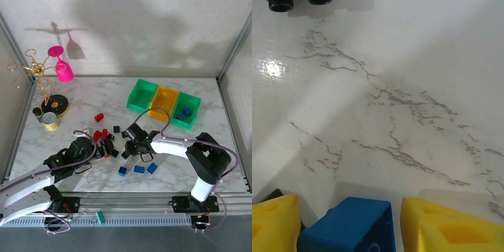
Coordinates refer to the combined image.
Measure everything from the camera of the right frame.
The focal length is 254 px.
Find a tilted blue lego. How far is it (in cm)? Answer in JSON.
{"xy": [346, 238], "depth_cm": 7.6}
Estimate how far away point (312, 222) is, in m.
0.111
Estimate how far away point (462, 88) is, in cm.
9.3
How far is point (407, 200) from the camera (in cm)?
8.4
